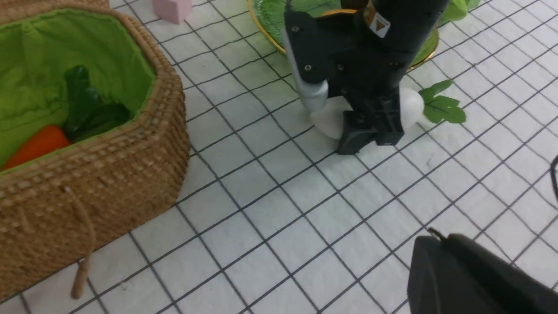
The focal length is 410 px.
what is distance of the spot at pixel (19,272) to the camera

316 millimetres.

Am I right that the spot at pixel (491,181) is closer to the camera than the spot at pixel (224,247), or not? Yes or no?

No.

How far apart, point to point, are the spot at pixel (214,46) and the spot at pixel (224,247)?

270 millimetres.

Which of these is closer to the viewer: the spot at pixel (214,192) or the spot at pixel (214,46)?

The spot at pixel (214,192).

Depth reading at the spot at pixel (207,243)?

378 millimetres.

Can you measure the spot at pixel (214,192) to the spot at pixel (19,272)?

173 millimetres.

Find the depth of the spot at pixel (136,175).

311 millimetres.

